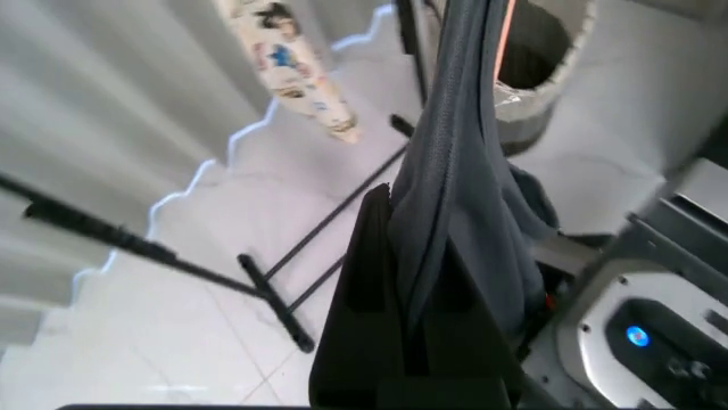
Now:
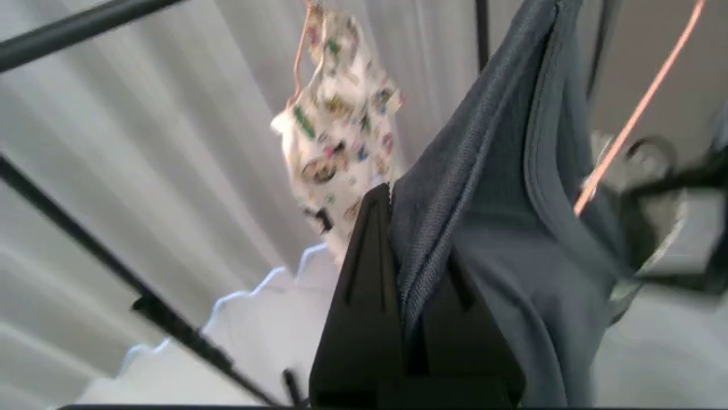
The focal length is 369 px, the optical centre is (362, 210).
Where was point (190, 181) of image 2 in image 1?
[65, 79]
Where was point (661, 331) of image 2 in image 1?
[575, 142]
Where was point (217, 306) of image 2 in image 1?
[154, 212]
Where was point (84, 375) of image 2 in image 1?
[35, 310]
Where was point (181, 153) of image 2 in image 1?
[35, 42]
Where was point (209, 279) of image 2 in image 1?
[136, 188]
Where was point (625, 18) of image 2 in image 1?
out of view
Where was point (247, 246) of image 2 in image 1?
[165, 145]
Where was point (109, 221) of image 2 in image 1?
out of view
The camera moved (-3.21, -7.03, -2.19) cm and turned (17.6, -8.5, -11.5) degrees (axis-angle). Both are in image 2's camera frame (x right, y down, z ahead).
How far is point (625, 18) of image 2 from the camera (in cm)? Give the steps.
In image 1: out of view, so can't triangulate
Depth ~ 128.8 cm
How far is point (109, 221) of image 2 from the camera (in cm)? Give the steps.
In image 1: out of view, so can't triangulate
Depth ~ 109.5 cm
